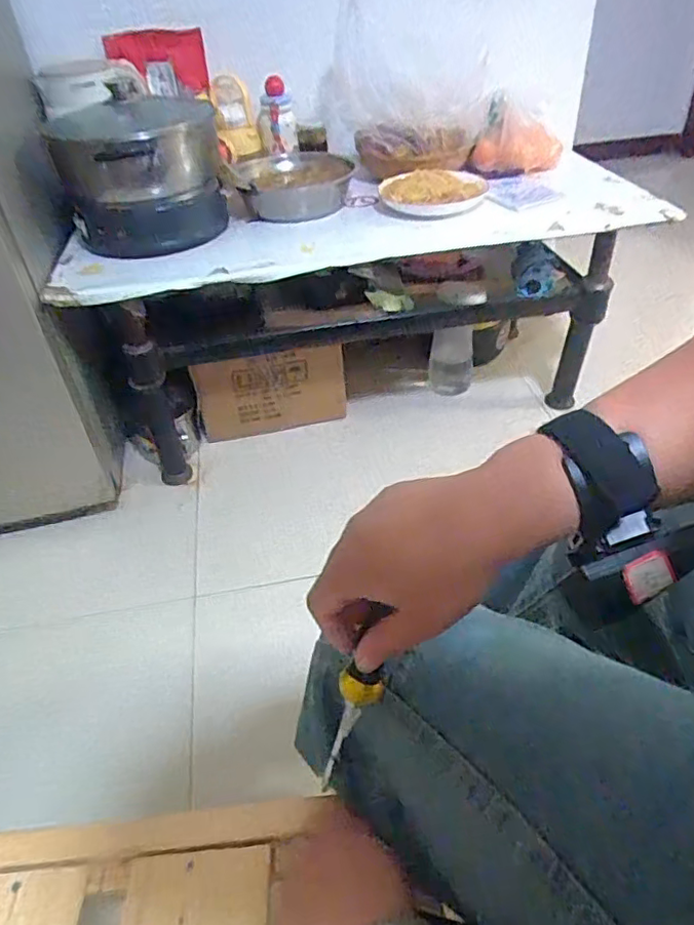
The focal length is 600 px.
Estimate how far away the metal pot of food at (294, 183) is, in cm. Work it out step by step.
Edges: (238, 190), (352, 177)
Real size ≈ 21.6 cm
Size in pixels = √((352 - 238)² + (190 - 177)²) = 115 px
Distance = focal length · real size / size in pixels = 600 · 21.6 / 115 = 112.7 cm
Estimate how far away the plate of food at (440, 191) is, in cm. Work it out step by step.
Edges: (377, 194), (487, 194)
Real size ≈ 20.4 cm
Size in pixels = 487 - 377 = 110 px
Distance = focal length · real size / size in pixels = 600 · 20.4 / 110 = 111.3 cm
